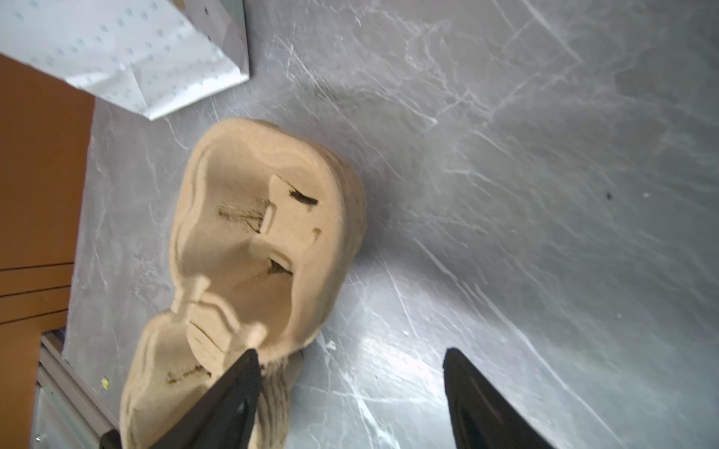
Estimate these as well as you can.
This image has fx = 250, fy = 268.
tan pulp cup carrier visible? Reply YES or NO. YES
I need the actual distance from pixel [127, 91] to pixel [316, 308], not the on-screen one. Approximately 23.1 cm
